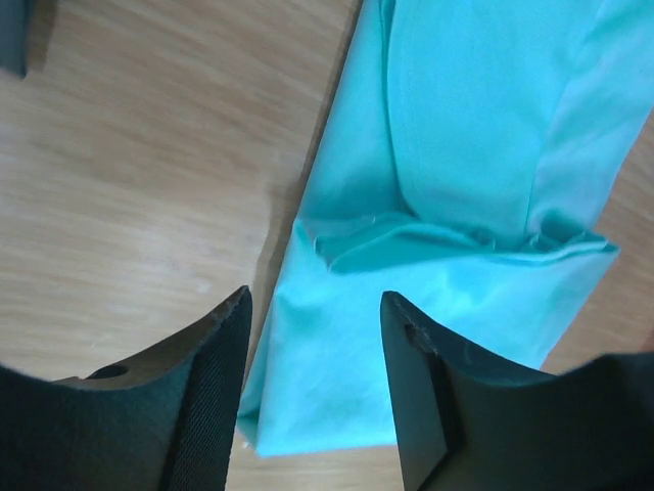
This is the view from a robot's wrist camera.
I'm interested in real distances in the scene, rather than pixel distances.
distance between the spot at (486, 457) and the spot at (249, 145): 16 cm.
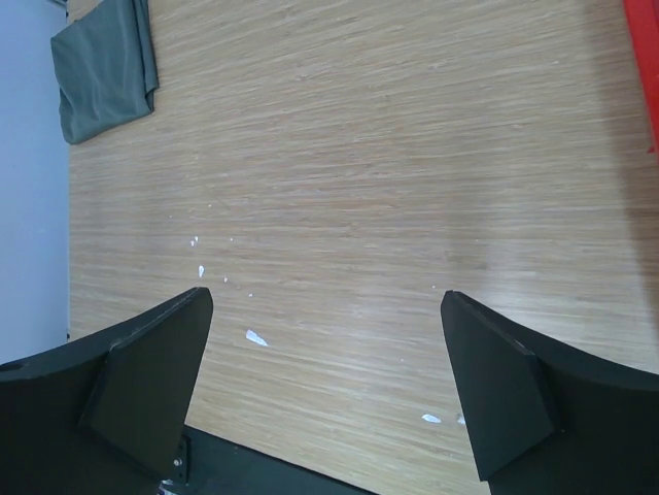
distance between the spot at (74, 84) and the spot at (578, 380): 81 cm.
